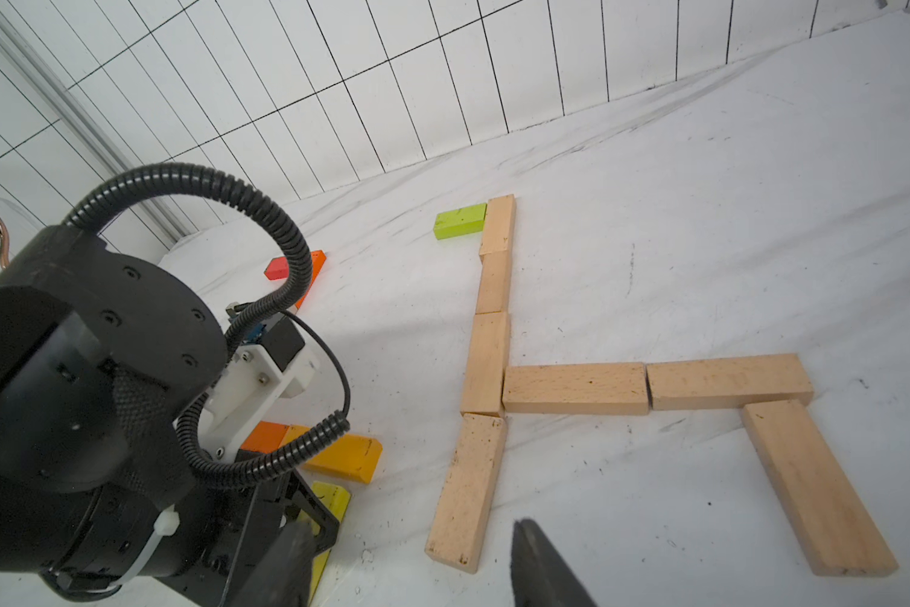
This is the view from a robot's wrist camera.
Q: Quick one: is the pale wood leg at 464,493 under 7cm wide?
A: yep
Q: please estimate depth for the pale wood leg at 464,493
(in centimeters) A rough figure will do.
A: approximately 26cm
